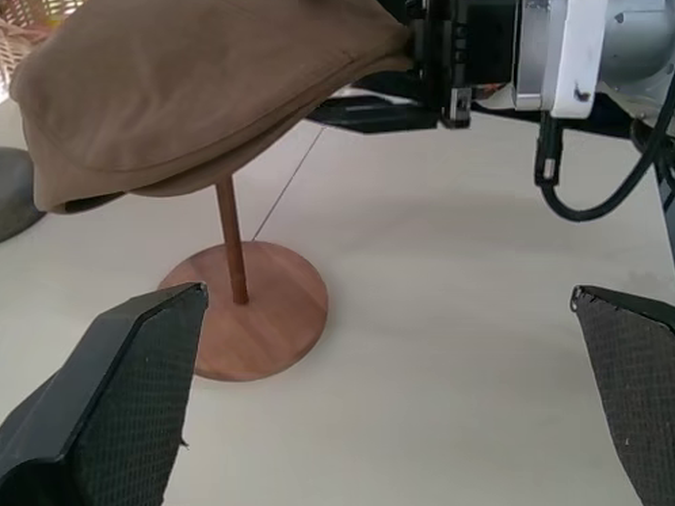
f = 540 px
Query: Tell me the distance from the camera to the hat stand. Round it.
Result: 40 cm.
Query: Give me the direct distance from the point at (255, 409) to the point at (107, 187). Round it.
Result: 19 cm.
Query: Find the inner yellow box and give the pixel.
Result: No inner yellow box in this image.
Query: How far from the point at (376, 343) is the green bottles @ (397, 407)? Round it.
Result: Green bottles not visible.
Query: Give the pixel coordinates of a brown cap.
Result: (199, 63)
